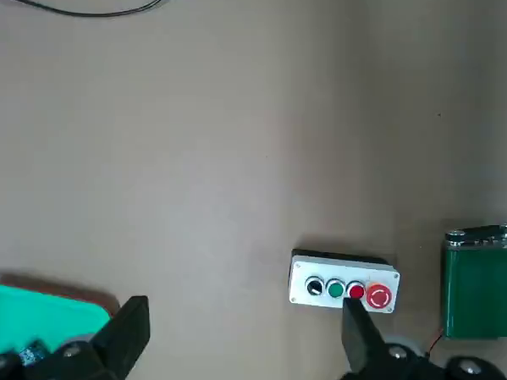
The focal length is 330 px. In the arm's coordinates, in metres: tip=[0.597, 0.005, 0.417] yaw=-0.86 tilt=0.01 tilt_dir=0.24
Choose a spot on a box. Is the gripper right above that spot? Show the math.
Box: pixel (344, 284)
Spot straight below the gripper: (263, 197)
Offset right in the image ≈ 0.130 m
Offset up in the image ≈ -0.131 m
Image right, in the arm's axes = (cos(yaw), sin(yaw)) = (cos(-0.86), sin(-0.86)) = (0.652, -0.758)
Image up, in the arm's axes = (-sin(yaw), cos(yaw)) = (0.758, 0.652)
Move = offset right × image right + offset up × image up = 0.130 × (0.652, -0.758) + (-0.131) × (0.758, 0.652) = (-0.015, -0.184) m
Target = tip + move = (0.597, 0.005) + (-0.015, -0.184) = (0.582, -0.179) m
Length of the move = √((-0.015)² + (-0.184)²) = 0.185 m
Lined up (within 0.02 m)? 0.185 ≥ 0.02, so no
